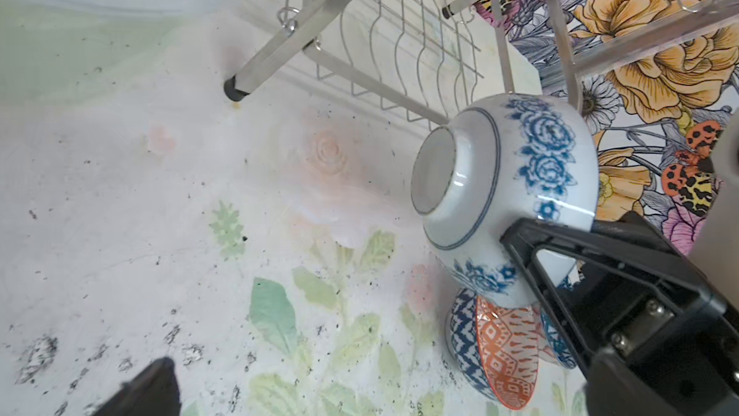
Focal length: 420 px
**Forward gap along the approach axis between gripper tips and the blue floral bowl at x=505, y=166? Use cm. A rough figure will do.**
11 cm

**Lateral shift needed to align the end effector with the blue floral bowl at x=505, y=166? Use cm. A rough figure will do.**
6 cm right

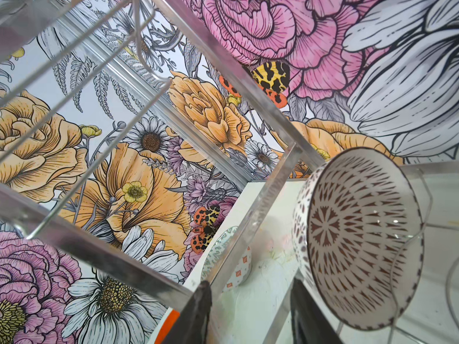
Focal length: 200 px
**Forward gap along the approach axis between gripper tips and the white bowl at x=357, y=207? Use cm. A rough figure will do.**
9 cm

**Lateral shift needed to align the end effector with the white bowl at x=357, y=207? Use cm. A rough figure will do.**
10 cm right

